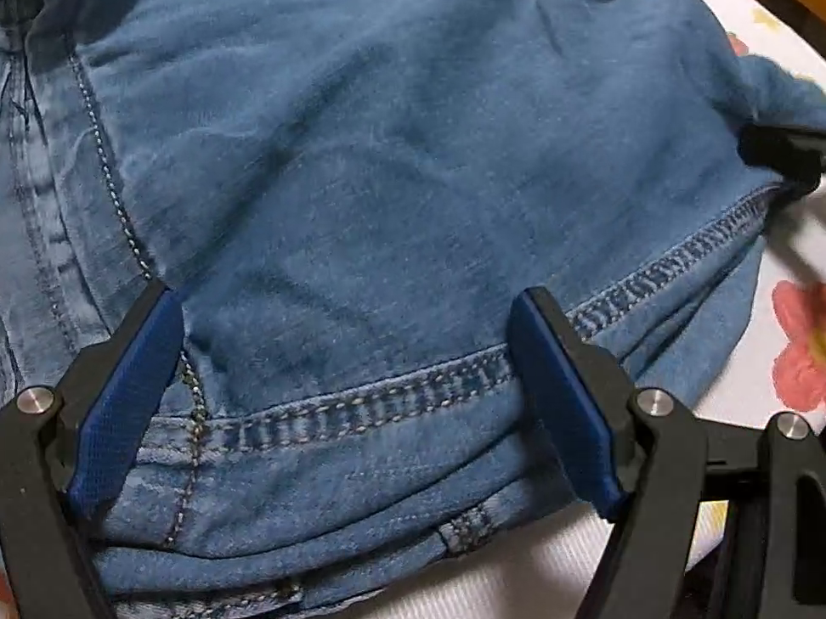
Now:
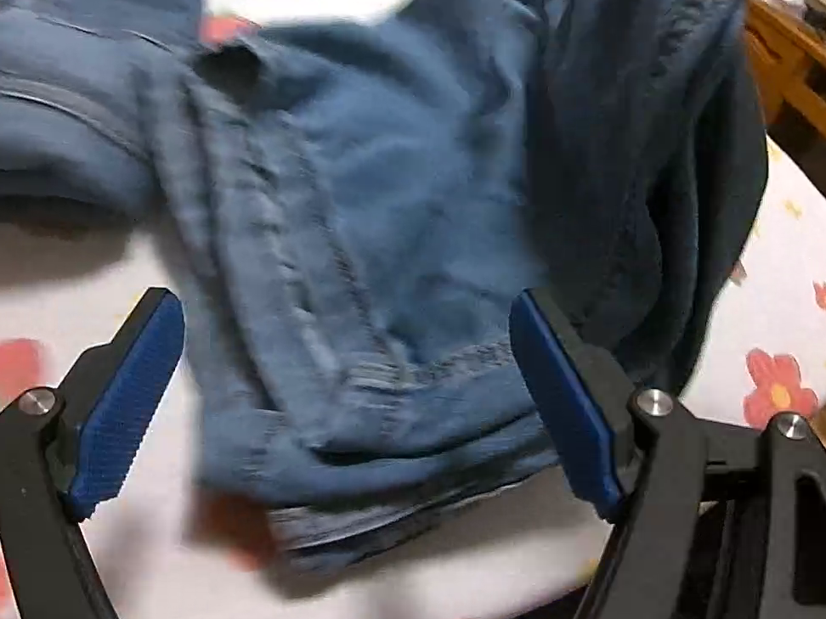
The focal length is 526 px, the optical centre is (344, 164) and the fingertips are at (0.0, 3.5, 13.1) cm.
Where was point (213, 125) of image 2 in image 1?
out of view
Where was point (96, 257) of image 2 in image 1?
out of view
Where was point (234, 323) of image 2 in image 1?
[1, 325]
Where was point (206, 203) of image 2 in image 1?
out of view
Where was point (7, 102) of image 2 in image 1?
out of view
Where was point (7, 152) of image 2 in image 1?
out of view
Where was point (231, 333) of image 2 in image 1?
[1, 337]
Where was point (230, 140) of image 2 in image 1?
out of view
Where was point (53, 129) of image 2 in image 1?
out of view
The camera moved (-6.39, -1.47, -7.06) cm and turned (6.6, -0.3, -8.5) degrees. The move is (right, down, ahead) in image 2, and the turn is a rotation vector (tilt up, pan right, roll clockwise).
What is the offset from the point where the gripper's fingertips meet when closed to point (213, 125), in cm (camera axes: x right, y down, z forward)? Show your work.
In image 1: out of view, so can't triangulate
Estimated depth ≈ 20.5 cm
Right of the camera = (x - centre x) · depth / focal length = (213 - 344) · 20.5 / 526 = -5.1 cm
Down from the camera = (y - centre y) · depth / focal length = (125 - 164) · 20.5 / 526 = -1.5 cm
Offset = (right, down, depth) - fingertips = (-5.1, -1.5, 20.5) - (0.0, 3.5, 13.1) = (-5.1, -5.0, 7.4) cm
Between the fingers? no
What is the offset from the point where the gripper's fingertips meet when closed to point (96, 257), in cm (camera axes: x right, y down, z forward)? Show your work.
In image 1: out of view, so can't triangulate
Estimated depth ≈ 21.0 cm
Right of the camera ≈ -10.9 cm
Down from the camera ≈ 4.1 cm
Offset = (right, down, depth) - fingertips = (-10.9, 4.1, 21.0) - (0.0, 3.5, 13.1) = (-10.9, 0.6, 7.9) cm
Between the fingers? no
